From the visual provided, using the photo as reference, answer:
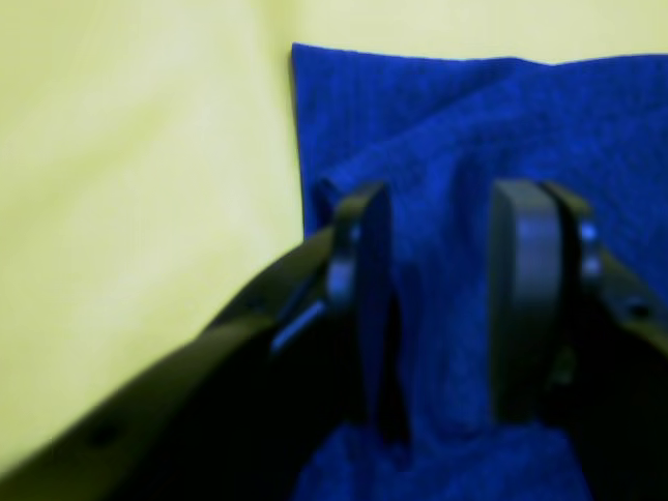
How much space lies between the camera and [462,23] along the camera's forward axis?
19.9cm

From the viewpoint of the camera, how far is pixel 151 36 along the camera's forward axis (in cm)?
19.4

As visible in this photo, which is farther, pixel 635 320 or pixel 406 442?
pixel 406 442

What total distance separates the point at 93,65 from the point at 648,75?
19.2 centimetres

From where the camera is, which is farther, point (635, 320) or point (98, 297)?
point (98, 297)

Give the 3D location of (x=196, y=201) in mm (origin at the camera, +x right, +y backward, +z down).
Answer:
(-41, -191, -15)

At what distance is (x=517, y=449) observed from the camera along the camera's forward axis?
0.613ft

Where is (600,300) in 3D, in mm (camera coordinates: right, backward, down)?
(40, -80, 8)

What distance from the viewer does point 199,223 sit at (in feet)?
0.624

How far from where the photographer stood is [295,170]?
193 millimetres

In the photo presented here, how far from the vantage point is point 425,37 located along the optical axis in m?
0.198

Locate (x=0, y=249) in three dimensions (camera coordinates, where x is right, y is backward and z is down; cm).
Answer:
(-9.4, -18.8, 0.0)

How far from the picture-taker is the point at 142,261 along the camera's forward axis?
189 millimetres

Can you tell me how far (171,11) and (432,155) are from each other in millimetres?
94

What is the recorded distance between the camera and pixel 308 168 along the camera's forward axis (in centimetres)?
19.1

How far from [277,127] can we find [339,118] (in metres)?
0.020

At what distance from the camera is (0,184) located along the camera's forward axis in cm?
18.9

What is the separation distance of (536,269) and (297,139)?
121 millimetres

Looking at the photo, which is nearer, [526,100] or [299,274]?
[299,274]

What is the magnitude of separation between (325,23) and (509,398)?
148 millimetres

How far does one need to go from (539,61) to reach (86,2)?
150 mm
